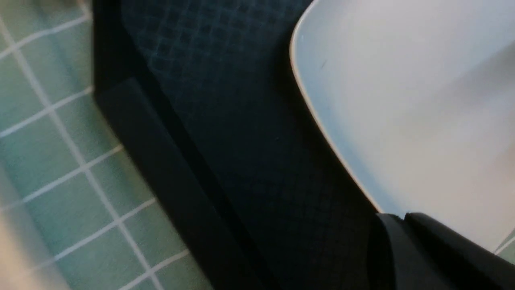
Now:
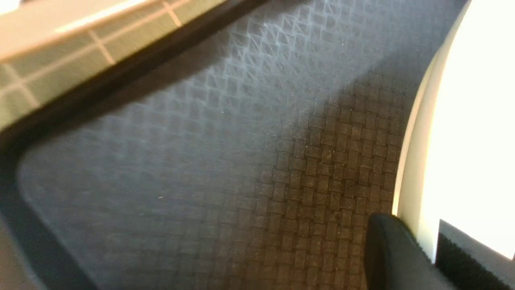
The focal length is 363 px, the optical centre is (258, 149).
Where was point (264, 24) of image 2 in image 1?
out of view
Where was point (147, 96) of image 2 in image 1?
out of view
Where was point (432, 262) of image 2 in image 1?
on the gripper
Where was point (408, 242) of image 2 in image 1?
on the gripper
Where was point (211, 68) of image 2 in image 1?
out of view
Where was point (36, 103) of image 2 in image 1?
out of view
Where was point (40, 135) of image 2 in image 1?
out of view
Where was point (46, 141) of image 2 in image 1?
out of view
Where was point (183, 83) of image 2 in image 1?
out of view
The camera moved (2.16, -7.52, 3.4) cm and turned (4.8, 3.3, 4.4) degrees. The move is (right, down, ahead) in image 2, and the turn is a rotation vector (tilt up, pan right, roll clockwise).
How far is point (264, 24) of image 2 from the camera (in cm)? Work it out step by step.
Match in image 1: out of view, so can't triangulate
Estimated depth ≈ 23.3 cm
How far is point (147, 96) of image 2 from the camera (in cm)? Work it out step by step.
Match in image 1: out of view, so can't triangulate
Estimated depth ≈ 20.7 cm
